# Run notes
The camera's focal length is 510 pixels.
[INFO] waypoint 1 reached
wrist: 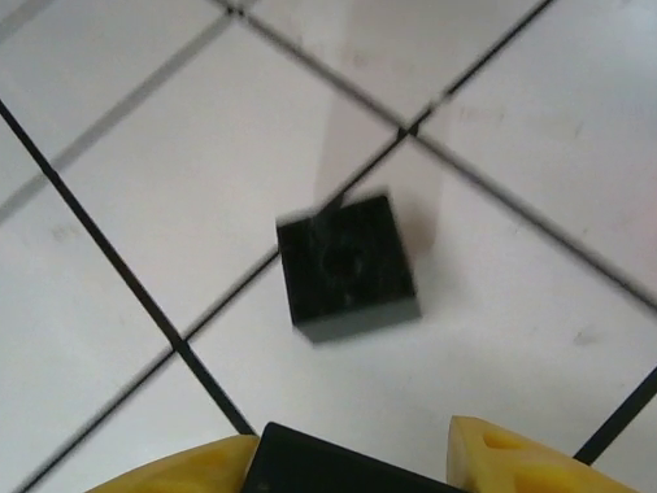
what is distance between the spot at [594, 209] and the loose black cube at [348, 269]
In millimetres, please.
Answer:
73 mm
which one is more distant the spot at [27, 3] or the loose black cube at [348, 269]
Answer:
the spot at [27, 3]
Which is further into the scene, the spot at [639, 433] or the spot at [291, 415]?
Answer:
the spot at [291, 415]
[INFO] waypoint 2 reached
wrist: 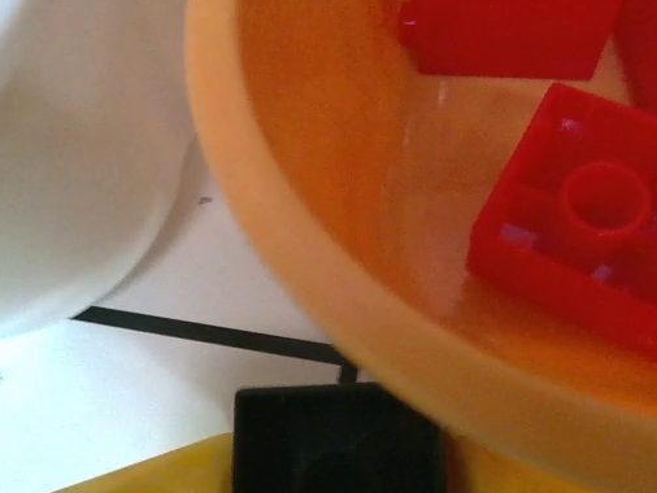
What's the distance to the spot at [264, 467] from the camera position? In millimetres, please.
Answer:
82 mm
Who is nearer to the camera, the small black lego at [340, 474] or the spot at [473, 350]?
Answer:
the spot at [473, 350]
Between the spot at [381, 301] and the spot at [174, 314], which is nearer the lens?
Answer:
the spot at [381, 301]
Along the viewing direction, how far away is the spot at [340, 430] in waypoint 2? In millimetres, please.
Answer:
83 mm
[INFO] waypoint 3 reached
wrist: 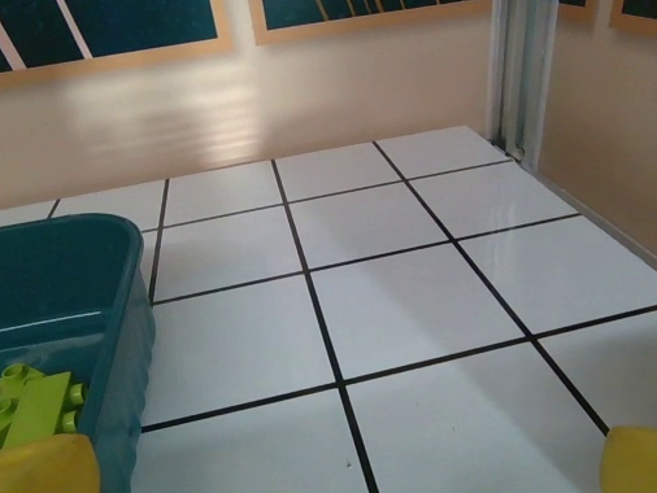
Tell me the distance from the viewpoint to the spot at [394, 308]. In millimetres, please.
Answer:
290 mm
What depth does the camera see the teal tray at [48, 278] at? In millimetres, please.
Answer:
289 mm
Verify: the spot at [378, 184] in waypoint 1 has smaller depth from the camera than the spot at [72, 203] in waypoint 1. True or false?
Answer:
true
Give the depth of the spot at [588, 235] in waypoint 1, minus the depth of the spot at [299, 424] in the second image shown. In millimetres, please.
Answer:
57 mm
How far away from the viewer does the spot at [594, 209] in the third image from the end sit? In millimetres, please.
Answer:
143 mm
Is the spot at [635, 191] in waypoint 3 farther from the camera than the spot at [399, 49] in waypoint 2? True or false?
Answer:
true
